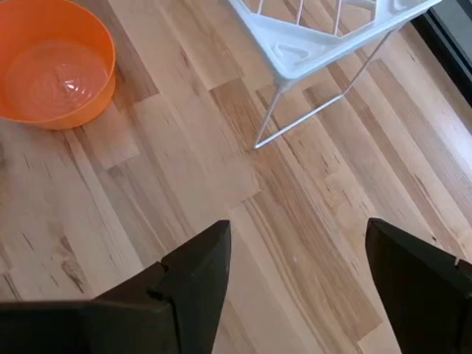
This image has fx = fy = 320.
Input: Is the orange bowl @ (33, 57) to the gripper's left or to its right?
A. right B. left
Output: B. left
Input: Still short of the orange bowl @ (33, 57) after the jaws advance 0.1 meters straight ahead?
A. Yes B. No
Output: A. Yes
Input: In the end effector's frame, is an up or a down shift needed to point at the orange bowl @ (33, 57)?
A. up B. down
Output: A. up
